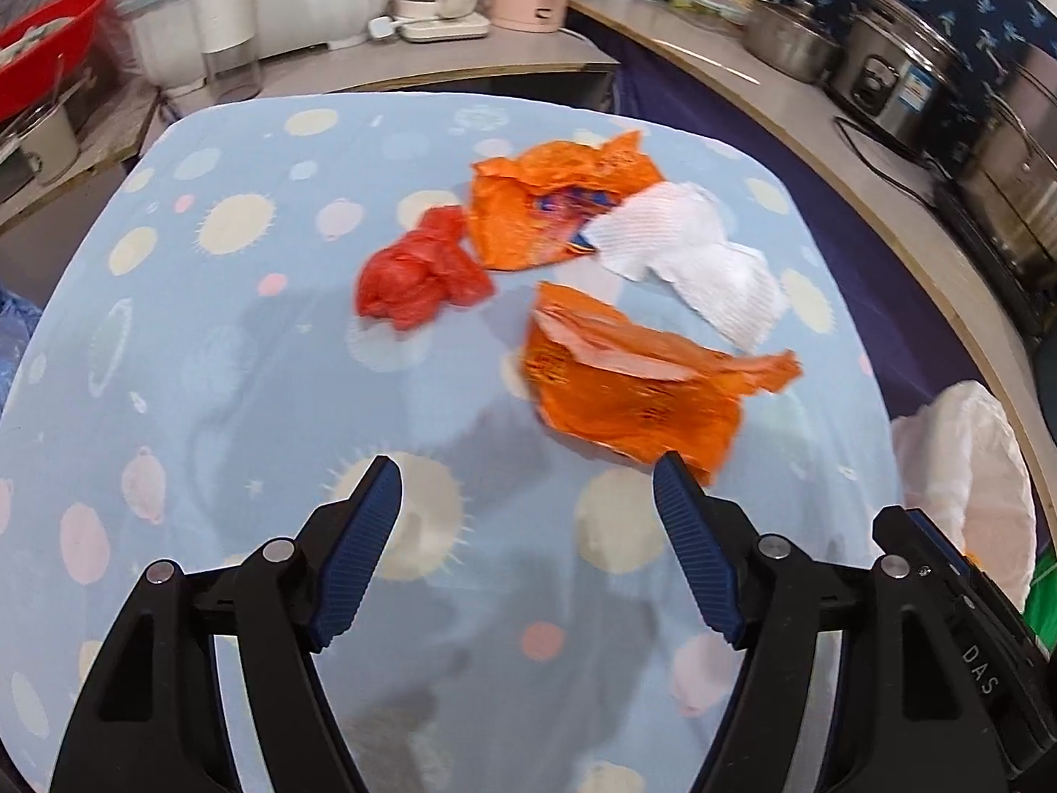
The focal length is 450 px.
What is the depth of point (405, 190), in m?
0.303
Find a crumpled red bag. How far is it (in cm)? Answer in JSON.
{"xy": [418, 279], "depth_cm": 22.2}
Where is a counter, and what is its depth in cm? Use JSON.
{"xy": [779, 85], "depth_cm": 55.7}
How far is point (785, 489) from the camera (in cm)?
22.4
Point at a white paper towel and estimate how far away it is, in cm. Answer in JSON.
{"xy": [691, 260], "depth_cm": 27.1}
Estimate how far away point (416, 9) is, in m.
0.538
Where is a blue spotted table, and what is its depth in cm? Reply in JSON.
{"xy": [232, 377], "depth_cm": 20.7}
